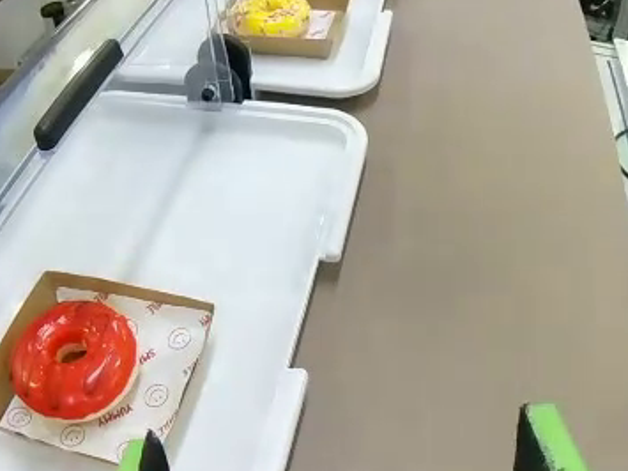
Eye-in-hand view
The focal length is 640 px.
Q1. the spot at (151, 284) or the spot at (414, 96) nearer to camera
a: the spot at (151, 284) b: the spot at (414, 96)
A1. a

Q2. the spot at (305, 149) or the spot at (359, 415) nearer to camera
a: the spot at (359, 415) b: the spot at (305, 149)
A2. a

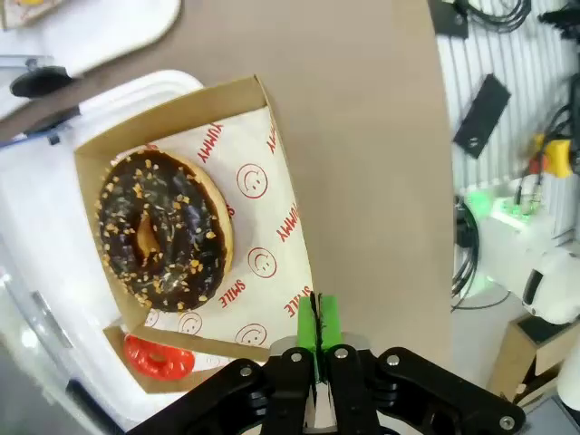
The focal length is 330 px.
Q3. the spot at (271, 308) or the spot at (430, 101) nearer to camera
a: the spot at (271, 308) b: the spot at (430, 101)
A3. a

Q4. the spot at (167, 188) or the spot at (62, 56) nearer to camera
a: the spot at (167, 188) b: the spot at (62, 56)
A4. a

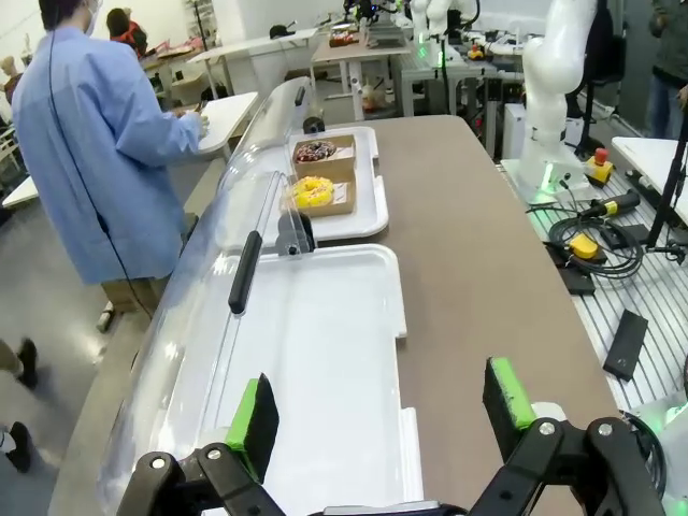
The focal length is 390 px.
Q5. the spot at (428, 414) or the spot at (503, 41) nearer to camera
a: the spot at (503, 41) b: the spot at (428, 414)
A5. b

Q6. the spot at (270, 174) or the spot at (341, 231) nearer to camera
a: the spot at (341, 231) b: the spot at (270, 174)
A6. b

